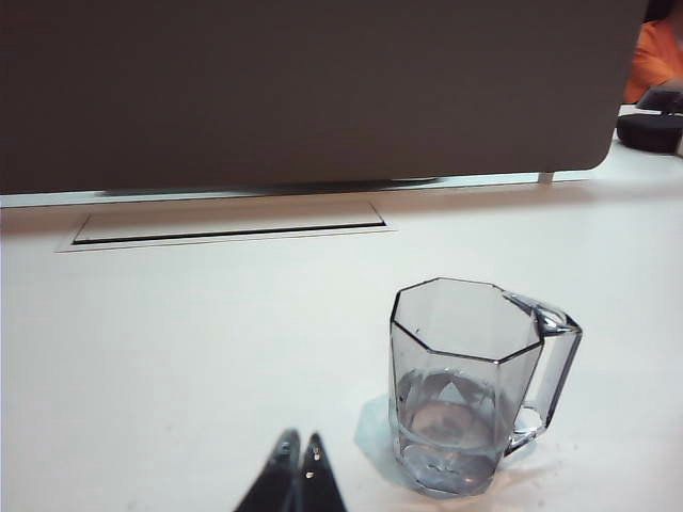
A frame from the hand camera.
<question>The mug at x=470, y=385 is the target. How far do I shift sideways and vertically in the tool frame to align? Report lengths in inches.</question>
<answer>Go 2.5 inches right and 3.3 inches down.</answer>
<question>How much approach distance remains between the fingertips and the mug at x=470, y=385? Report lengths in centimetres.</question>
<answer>Around 10.7 centimetres to go.</answer>
